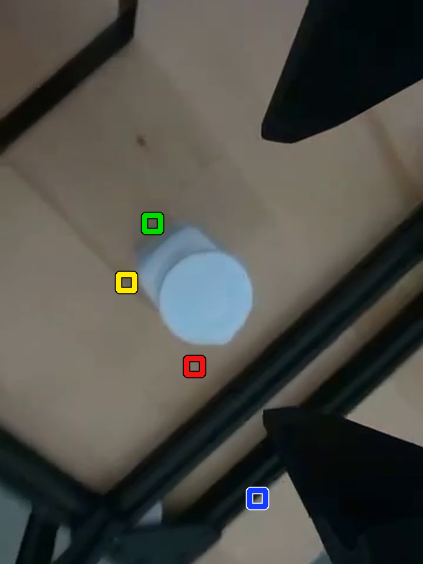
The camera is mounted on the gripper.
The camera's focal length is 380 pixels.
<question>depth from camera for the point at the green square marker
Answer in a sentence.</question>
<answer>The camera sees the point at the green square marker at a depth of 21.8 centimeters.</answer>
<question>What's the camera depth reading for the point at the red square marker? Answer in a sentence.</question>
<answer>From where the picture was taken, the point at the red square marker is about 24.0 centimeters away.</answer>
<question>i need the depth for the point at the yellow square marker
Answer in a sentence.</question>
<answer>The point at the yellow square marker sits 22.0 centimeters from the camera.</answer>
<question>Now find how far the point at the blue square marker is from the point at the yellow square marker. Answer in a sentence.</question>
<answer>The distance separating the point at the yellow square marker and the point at the blue square marker is roughly 17.1 centimeters.</answer>
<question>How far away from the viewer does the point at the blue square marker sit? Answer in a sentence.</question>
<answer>From the viewpoint of this photo, the point at the blue square marker is 25.0 centimeters away.</answer>
